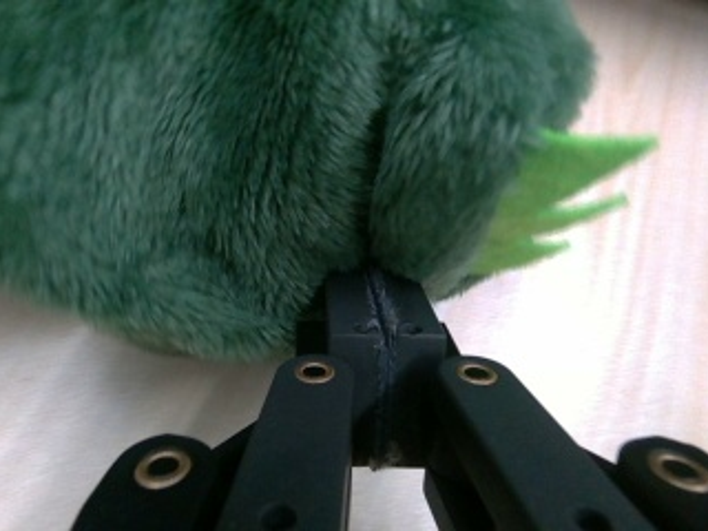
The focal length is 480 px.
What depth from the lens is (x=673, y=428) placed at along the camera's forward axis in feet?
0.427

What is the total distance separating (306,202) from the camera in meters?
0.093

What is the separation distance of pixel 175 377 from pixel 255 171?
0.184 ft

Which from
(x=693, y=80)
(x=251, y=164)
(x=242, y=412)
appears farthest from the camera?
(x=693, y=80)

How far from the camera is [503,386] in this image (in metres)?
0.068

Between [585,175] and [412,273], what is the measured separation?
3.3 centimetres

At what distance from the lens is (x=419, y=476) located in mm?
108

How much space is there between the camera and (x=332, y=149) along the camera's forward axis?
0.303ft

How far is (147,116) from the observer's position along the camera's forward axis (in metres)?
0.078

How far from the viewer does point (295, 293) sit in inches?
3.50

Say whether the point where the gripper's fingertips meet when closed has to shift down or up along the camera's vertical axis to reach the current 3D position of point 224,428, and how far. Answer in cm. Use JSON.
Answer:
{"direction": "down", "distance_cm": 3.0}

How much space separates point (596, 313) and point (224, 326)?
10.7cm

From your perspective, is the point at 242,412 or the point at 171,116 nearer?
the point at 171,116

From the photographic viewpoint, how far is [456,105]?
0.074 metres

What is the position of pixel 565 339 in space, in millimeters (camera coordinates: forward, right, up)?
(135, 58, -20)

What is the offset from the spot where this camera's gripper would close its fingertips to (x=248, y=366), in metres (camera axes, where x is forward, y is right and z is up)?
(0.000, -0.027, -0.017)

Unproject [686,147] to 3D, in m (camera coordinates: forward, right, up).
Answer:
(0.179, 0.119, 0.042)

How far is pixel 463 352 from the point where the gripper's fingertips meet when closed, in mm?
33

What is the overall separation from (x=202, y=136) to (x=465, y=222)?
0.046 metres

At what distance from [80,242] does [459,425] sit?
0.215 feet

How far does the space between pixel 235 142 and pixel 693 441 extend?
0.136m

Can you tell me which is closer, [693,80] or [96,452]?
[96,452]

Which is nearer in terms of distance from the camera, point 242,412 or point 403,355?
point 403,355

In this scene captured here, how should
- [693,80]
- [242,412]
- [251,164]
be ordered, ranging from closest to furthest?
[251,164]
[242,412]
[693,80]

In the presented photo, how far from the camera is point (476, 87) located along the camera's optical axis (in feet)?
0.242

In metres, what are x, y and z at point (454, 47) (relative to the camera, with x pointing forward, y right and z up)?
(0.074, 0.015, 0.033)

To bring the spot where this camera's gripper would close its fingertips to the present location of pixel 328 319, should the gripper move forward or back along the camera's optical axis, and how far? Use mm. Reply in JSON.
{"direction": "back", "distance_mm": 35}
